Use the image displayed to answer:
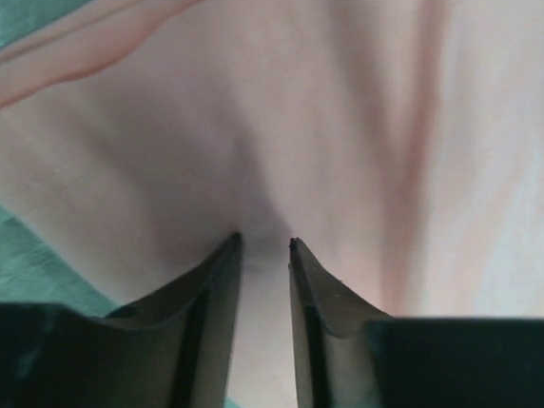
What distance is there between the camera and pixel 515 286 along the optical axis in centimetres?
29.2

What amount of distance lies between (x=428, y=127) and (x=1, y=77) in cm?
15.1

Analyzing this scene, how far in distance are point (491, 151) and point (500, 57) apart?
0.05 m

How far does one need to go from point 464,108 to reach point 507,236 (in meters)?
0.12

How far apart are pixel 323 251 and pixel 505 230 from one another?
13.8cm

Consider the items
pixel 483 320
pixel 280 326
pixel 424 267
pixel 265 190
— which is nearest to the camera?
pixel 483 320

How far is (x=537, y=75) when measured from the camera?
167 millimetres

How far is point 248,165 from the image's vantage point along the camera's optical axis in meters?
0.14

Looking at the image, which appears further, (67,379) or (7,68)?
(7,68)

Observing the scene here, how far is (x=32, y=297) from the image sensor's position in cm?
13.4

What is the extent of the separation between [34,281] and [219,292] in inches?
2.97

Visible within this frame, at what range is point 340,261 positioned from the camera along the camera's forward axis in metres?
0.19

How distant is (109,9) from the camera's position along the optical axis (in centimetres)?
9.5

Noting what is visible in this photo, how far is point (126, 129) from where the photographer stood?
11.1cm

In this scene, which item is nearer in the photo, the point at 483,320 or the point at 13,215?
the point at 483,320

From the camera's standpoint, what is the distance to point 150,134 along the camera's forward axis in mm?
115

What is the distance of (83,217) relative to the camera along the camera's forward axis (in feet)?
0.40

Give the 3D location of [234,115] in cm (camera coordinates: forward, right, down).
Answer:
(12.2, -1.2, -2.9)

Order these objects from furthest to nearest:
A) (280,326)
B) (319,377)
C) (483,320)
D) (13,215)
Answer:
(280,326)
(13,215)
(319,377)
(483,320)

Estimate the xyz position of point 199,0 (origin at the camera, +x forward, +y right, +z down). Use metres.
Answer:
(0.101, -0.020, -0.056)

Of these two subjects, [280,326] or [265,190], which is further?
[280,326]

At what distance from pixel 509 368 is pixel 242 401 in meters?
0.21

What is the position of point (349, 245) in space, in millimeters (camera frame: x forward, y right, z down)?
(183, 38, 21)
